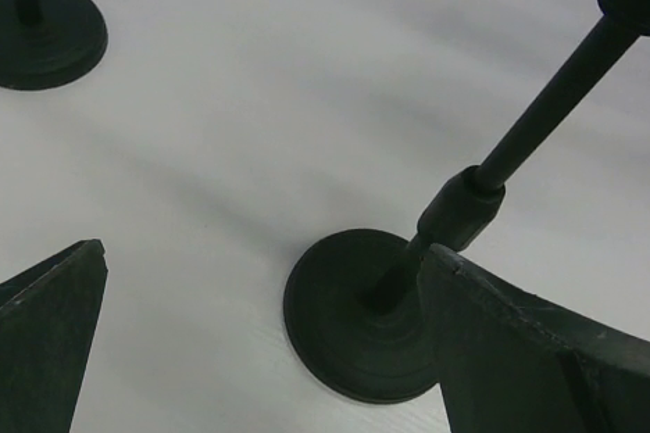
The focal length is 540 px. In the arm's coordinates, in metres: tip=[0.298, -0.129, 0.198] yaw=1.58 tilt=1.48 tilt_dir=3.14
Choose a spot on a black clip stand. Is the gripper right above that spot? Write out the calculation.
Black clip stand: at (29, 35)
Going straight down, the gripper lands at: (228, 411)
Gap right in the picture ≈ -0.159 m
Gap up in the picture ≈ 0.257 m
Picture right, in the arm's axes = (cos(yaw), sin(yaw)) = (cos(1.58), sin(1.58)) = (-0.009, 1.000)
Picture up, in the arm's axes = (-sin(yaw), cos(yaw)) = (-1.000, -0.009)
Move = gap right × picture right + gap up × picture up = -0.159 × (-0.009, 1.000) + 0.257 × (-1.000, -0.009) = (-0.256, -0.161) m
Target = tip + move = (0.298, -0.129) + (-0.256, -0.161) = (0.042, -0.290) m
Length of the move = √((-0.256)² + (-0.161)²) = 0.302 m
Lined up (within 0.02 m)? 0.302 ≥ 0.02, so no
